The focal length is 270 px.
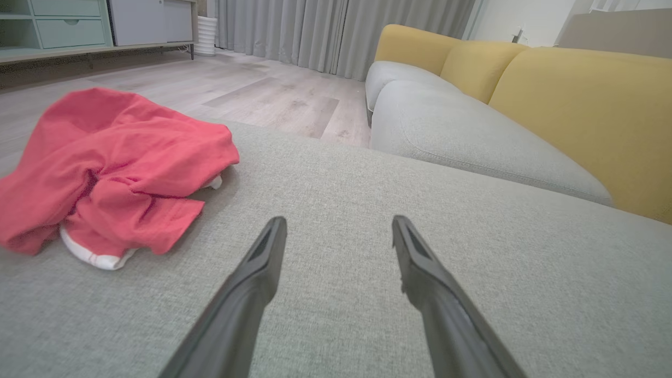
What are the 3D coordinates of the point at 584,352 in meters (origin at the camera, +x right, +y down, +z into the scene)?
(0.169, 0.110, 0.165)

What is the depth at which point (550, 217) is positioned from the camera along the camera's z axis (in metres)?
0.320

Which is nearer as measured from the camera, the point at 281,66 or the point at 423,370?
the point at 423,370

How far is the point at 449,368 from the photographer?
0.062 metres

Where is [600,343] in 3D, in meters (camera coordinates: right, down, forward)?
(0.188, 0.109, 0.173)

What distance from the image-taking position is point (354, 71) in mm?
3430

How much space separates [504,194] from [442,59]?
2.585m

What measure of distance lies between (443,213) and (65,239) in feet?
1.021

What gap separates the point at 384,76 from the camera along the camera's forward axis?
1.766 m

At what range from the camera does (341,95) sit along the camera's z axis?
250.1 cm

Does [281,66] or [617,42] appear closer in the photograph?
[617,42]

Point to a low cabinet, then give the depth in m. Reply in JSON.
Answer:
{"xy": [48, 27], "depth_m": 1.294}

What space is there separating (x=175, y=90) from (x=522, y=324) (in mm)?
2000

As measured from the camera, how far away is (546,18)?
5.440ft

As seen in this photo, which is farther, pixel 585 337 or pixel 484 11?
pixel 484 11

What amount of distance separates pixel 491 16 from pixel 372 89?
161.9 centimetres

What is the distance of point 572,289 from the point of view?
21.3 centimetres

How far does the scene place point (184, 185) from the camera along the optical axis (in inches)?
7.63
